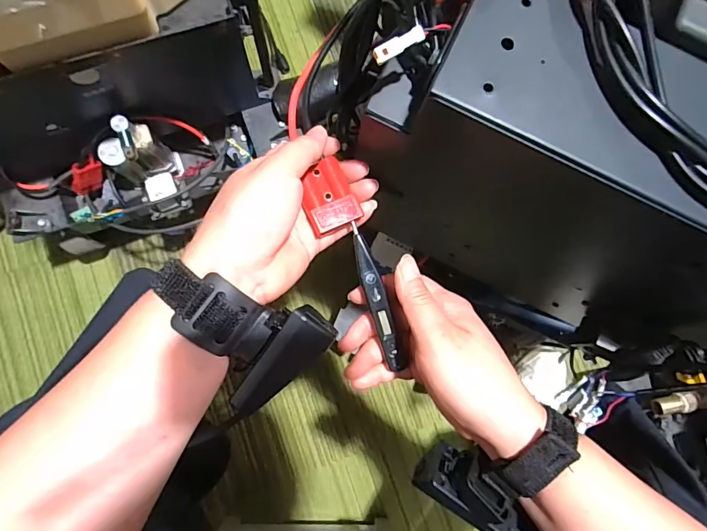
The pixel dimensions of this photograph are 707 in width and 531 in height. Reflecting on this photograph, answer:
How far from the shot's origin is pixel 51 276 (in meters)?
0.76

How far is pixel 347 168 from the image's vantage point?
0.30m

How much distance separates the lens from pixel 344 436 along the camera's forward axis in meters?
0.76

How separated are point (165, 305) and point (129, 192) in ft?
1.73

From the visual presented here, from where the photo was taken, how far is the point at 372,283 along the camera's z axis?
29.5 centimetres

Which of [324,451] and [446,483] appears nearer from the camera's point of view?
[446,483]

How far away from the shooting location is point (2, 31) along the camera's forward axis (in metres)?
0.35

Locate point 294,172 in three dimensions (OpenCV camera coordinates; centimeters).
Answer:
(-3.3, -5.3, 24.4)

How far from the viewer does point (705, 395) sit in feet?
2.18

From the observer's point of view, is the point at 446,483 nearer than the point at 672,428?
Yes

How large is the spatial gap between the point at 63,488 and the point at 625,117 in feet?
1.04

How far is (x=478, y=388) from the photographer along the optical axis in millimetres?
244

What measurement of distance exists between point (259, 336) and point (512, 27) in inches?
8.14

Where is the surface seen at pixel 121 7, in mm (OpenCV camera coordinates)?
(-198, -220, 367)

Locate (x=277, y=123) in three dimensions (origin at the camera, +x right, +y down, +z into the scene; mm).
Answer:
(-115, -214, 648)

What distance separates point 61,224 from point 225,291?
515 millimetres

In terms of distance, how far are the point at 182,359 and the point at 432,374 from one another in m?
0.14

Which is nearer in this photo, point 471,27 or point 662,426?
point 471,27

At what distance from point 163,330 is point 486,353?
0.18m

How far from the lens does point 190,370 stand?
0.740 feet

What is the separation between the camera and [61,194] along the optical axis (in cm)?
62.6

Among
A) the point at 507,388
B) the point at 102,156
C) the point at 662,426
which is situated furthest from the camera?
the point at 662,426

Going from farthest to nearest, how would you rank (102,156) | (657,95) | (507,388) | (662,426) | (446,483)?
(662,426)
(102,156)
(446,483)
(507,388)
(657,95)
